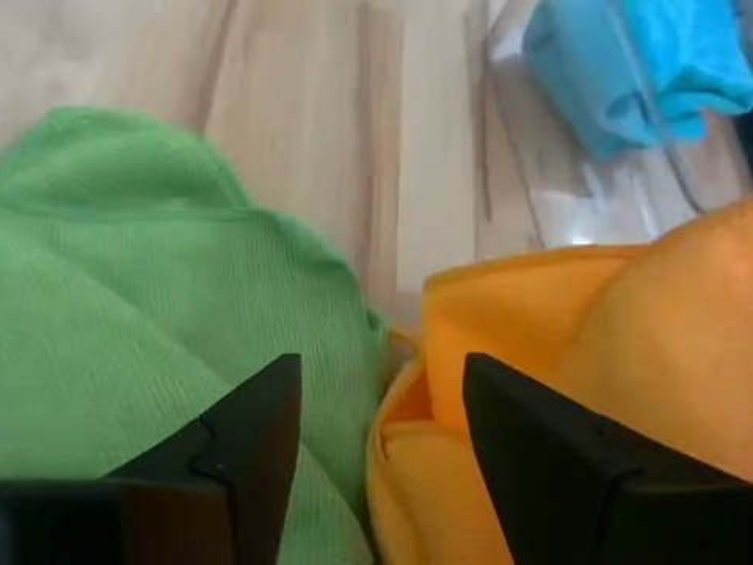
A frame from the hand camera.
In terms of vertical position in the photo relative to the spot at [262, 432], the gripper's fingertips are further up.
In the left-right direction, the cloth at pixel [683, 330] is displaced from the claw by 6.4 centimeters right.
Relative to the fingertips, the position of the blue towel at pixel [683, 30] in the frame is higher.
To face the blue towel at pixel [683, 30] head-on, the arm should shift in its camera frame up.
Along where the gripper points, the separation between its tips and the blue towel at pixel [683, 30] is 21.1 centimeters.
